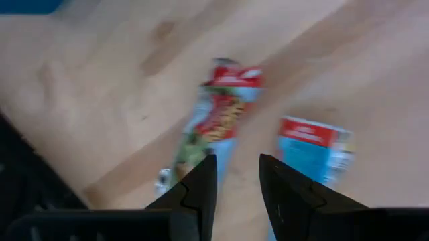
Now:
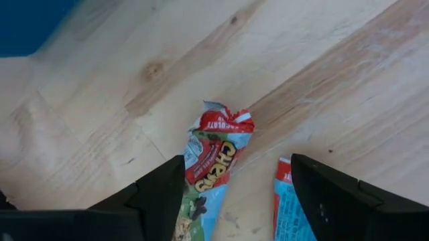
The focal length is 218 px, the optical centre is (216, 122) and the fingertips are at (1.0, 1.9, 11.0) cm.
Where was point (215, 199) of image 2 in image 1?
[224, 151]
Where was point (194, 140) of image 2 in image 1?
[205, 96]
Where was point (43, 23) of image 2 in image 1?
out of view
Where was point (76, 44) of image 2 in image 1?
[91, 4]
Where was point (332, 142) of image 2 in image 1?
[335, 102]
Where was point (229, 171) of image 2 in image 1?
[237, 122]
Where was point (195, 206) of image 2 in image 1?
[205, 156]
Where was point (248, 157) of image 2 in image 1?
[256, 110]
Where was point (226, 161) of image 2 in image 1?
[236, 113]
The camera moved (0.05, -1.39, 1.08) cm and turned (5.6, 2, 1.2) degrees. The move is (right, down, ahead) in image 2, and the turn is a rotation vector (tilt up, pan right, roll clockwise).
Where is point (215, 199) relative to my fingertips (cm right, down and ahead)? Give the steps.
Same point in image 1: (224, 151)
Lens distortion: small
Corrected for the turn = (224, 151) rotated by (-5.6, -2, -1.2) degrees = (217, 173)
Disparity in y = 173 − 199 = -26 px
Pixels from centre = 173 − 122 = 51 px
Depth = (focal length × move down − pixels from centre × move ahead) ÷ disparity = (218 × (-1.39) − 51 × 1.08) ÷ (-26) = (-303.02 − 55.08) ÷ (-26) = -358.1 ÷ (-26) = 13.8 cm
Right of the camera = (x − centre x) × depth ÷ focal length = (215 − 216) × 13.8 ÷ 218 = -0.1 cm
Down from the camera = (y − centre y) × depth ÷ focal length = (199 − 122) × 13.8 ÷ 218 = 4.9 cm
Offset = (right, down, depth) − fingertips = (-0.1, 4.9, 13.8) − (1.0, 1.9, 11.0) = (-1.1, 3.0, 2.8) cm
Is that point where the fingertips would close? no
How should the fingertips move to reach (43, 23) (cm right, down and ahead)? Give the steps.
Same point in image 1: out of view, so can't triangulate
Estimated depth ≈ 13.0 cm
Right of the camera ≈ -10.5 cm
Down from the camera ≈ -6.0 cm
Offset = (right, down, depth) − fingertips = (-10.5, -6.0, 13.0) − (1.0, 1.9, 11.0) = (-11.5, -7.9, 2.0) cm
Is that point where the fingertips would close? no
